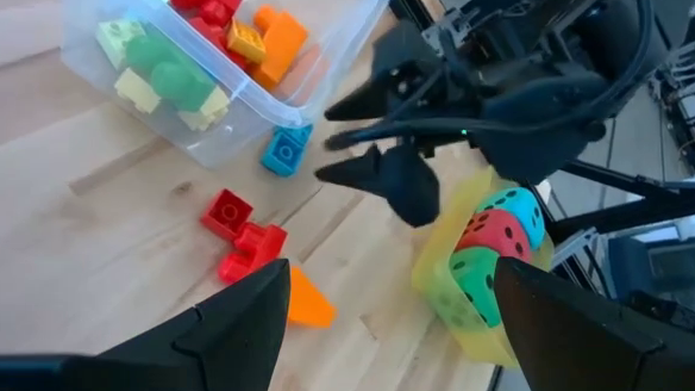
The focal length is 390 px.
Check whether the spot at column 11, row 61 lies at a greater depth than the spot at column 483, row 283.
No.

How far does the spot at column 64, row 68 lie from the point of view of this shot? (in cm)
The camera is 31.3 cm from the spot at column 64, row 68.

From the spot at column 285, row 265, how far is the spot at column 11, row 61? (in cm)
Somewhere around 32.0 cm.

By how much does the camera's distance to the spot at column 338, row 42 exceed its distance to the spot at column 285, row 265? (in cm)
21.7 cm farther.

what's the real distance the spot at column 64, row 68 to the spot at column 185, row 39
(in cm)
Approximately 16.3 cm.

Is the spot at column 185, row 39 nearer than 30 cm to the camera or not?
Yes.

